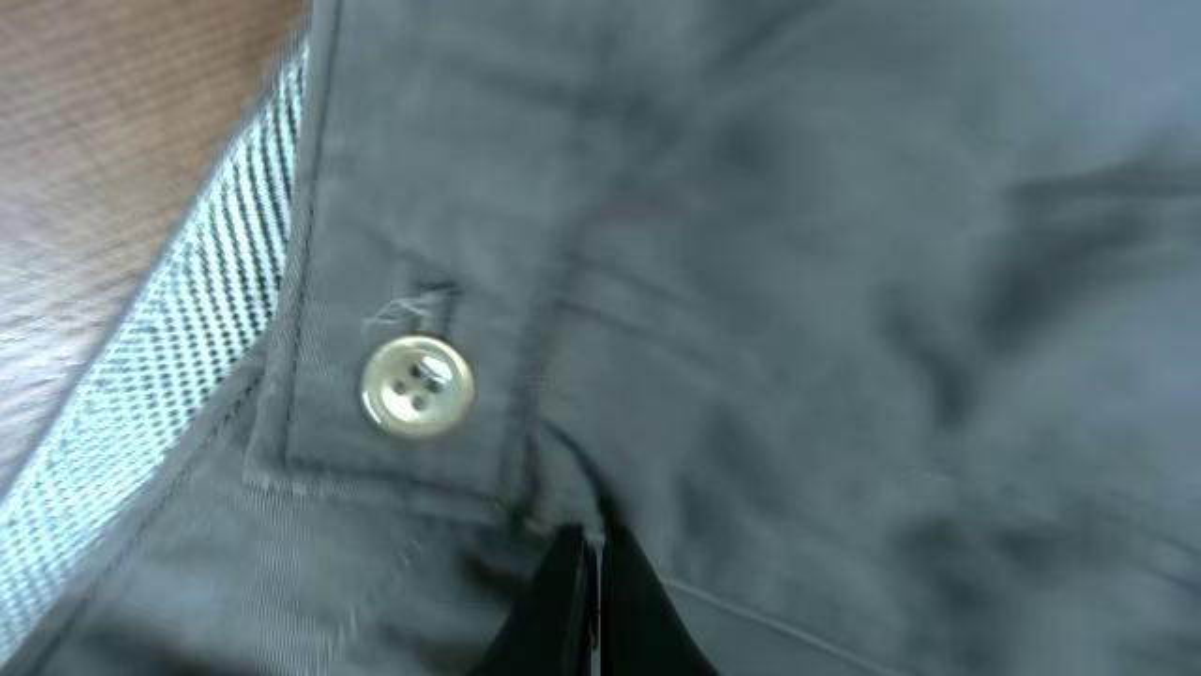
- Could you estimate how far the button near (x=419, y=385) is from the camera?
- 3.7in
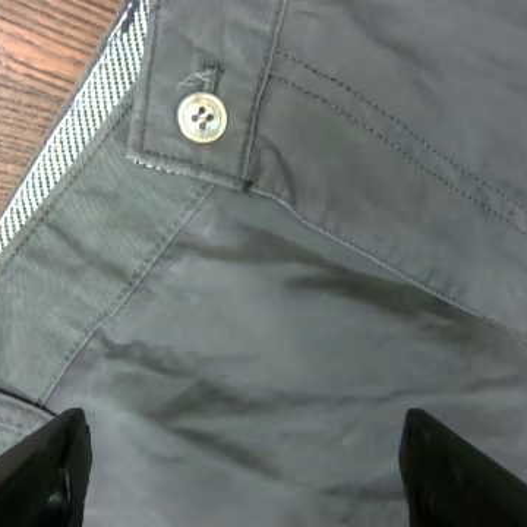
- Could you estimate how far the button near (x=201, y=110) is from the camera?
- 5.9in
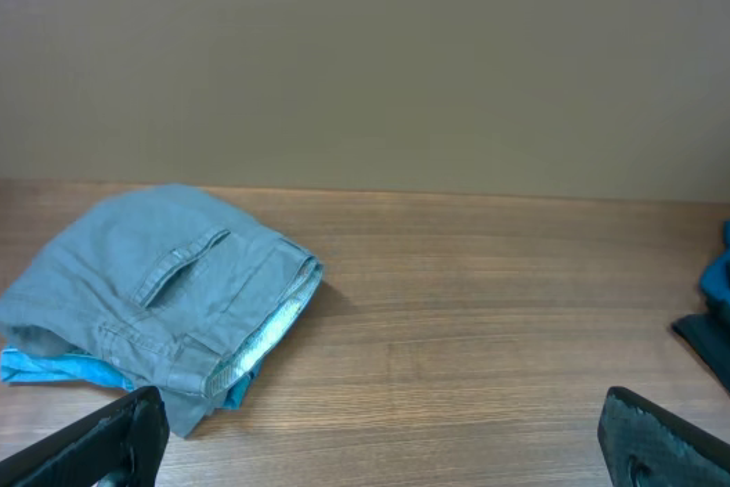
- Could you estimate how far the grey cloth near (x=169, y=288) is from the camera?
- 18.6in
